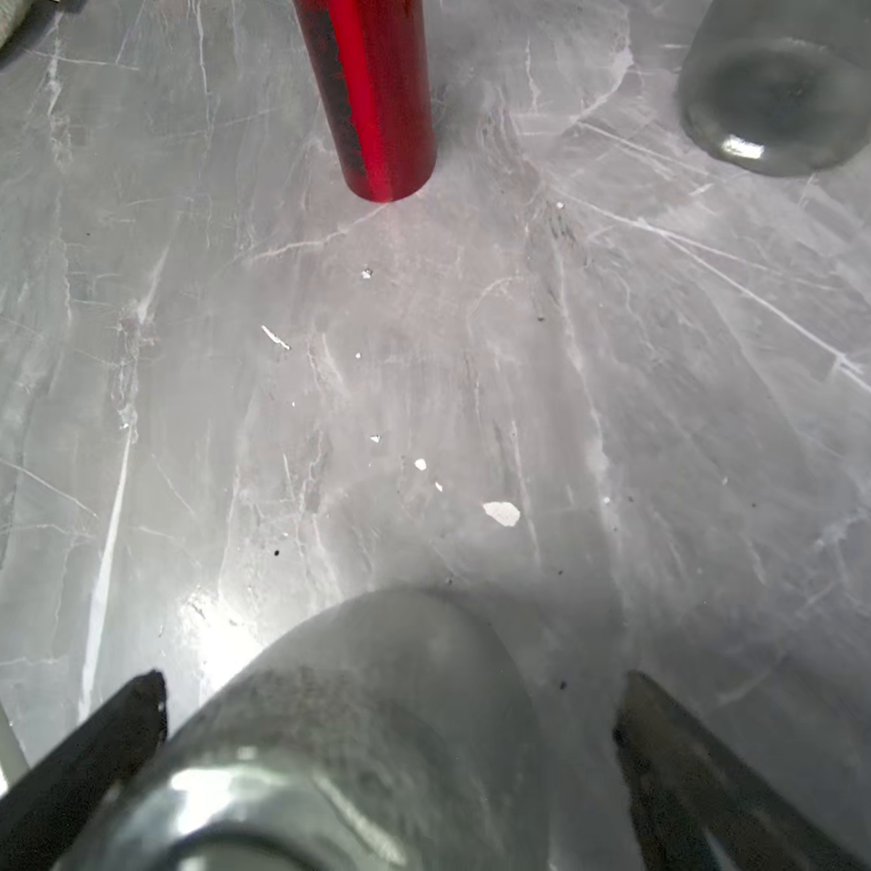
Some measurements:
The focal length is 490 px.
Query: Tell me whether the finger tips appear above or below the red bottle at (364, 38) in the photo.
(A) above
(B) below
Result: (B)
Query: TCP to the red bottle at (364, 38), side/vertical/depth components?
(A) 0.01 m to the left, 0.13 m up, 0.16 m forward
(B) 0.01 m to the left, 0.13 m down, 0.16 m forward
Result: (A)
